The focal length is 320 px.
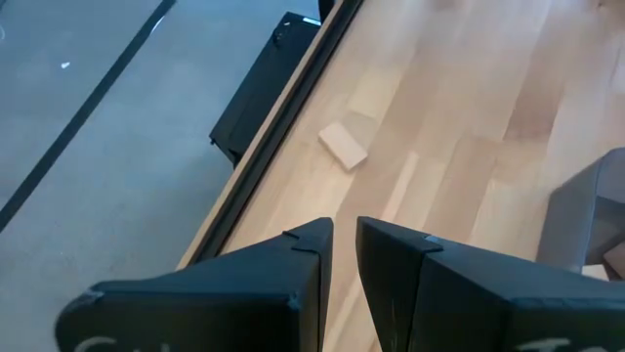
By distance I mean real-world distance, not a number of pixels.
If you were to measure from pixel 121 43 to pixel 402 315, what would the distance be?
196.8 cm

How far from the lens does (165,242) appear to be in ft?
3.918

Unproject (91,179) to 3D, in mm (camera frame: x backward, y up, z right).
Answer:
(-1328, 2, -949)

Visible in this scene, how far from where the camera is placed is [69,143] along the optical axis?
4.600 feet

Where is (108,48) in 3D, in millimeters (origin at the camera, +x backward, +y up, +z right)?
(-1595, 670, -1052)

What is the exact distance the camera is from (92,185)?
1317mm

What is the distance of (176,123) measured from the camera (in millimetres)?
1387

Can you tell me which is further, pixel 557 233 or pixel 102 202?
pixel 102 202

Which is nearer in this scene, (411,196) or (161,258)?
(411,196)

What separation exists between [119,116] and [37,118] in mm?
416

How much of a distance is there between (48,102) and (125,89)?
387 millimetres

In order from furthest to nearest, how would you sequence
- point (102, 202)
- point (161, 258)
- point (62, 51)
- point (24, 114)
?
point (62, 51), point (24, 114), point (102, 202), point (161, 258)

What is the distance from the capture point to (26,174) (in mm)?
1365

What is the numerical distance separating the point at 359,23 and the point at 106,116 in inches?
55.87

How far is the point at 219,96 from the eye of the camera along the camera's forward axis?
1.417m

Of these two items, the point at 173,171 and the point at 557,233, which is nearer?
the point at 557,233

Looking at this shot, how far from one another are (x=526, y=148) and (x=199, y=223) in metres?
1.104

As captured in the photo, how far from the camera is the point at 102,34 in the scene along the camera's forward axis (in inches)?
64.25

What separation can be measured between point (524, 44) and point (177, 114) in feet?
4.382

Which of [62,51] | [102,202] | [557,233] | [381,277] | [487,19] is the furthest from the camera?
[62,51]

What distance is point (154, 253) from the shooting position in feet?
3.873

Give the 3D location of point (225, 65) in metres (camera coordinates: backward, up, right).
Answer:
(-1.481, 0.540, -0.423)

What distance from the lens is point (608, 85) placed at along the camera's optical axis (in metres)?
0.390
